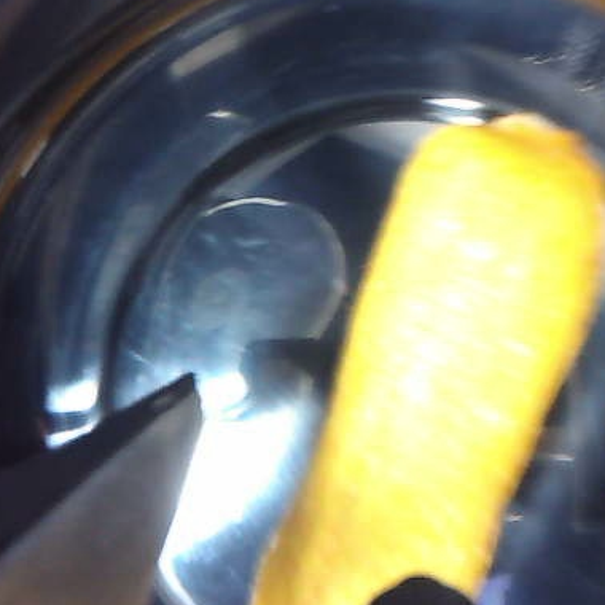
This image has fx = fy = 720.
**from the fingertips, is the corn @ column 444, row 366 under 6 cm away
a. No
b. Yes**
b. Yes

